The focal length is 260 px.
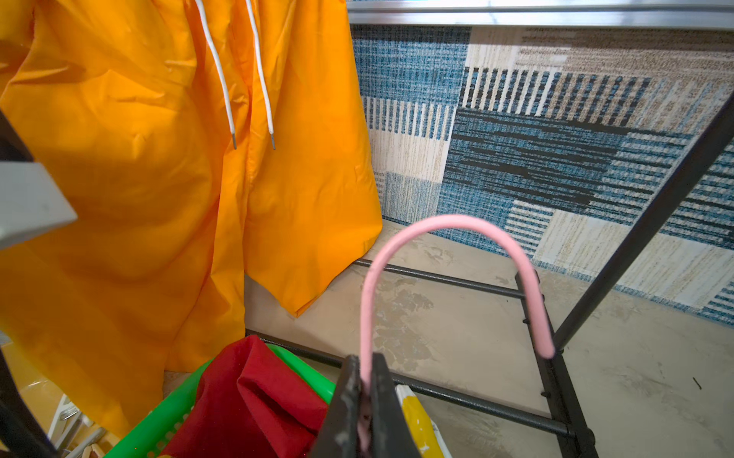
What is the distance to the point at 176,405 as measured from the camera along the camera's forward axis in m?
0.239

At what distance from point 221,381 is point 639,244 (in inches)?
16.31

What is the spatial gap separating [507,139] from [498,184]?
0.079 m

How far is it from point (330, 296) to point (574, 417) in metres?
0.342

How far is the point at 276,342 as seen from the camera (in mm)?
371

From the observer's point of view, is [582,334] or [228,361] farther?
[582,334]

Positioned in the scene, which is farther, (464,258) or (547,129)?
(464,258)

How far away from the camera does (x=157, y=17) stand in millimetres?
227

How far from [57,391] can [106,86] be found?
1.131 ft

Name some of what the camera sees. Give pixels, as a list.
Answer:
- pink hanger (455,221)

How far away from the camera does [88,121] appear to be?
21.5 cm

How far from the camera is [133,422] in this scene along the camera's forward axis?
254 mm

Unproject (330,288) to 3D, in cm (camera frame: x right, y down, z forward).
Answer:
(-5.8, 10.3, 45.9)

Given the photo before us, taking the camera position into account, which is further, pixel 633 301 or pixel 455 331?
pixel 633 301

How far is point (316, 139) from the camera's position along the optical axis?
0.421m

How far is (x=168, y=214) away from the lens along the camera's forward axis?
0.295 metres

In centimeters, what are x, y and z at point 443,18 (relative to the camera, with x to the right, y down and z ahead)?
(12.3, -29.5, 39.2)

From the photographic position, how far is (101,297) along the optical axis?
0.261 meters
